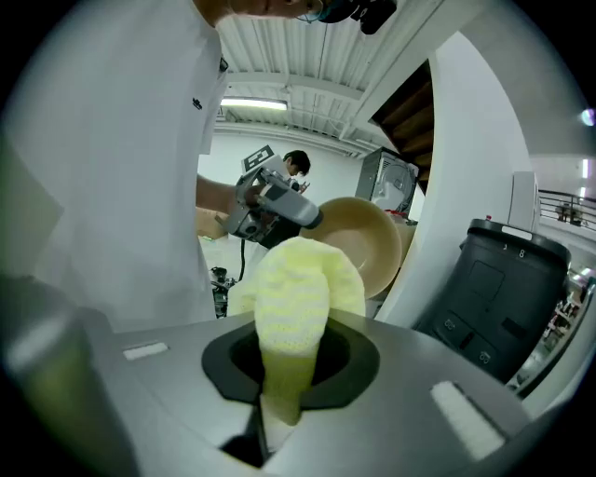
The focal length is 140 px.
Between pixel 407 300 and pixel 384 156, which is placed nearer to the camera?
pixel 407 300

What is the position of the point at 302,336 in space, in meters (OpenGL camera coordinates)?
(0.003, -0.056, -0.068)

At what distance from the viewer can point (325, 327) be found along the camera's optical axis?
7.4 cm

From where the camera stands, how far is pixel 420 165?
1.541 metres

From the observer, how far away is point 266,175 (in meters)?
0.188

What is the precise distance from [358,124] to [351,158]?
1162 mm

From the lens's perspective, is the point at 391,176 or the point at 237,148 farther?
the point at 237,148

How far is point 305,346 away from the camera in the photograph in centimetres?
6.8

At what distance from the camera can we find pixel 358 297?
0.100 m

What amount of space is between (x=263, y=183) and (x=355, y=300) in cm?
18.4

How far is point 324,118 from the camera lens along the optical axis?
2.204 m

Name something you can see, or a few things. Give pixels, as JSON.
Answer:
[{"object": "cloth", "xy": [295, 307]}]

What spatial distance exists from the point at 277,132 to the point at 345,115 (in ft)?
4.786

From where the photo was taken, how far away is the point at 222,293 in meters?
1.264

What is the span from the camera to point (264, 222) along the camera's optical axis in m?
0.224

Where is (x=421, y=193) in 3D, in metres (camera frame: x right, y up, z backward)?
(2.146, 0.743, -1.918)

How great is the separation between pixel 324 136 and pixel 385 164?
6.416 ft

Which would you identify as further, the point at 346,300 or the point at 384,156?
the point at 384,156
